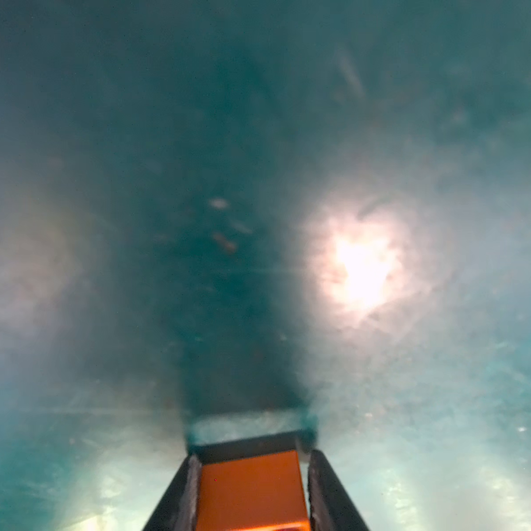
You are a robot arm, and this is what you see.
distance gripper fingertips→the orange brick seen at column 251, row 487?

1.0 centimetres.

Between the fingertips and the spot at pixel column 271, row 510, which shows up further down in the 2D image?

The spot at pixel column 271, row 510.

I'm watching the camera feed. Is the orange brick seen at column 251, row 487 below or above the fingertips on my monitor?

Below.

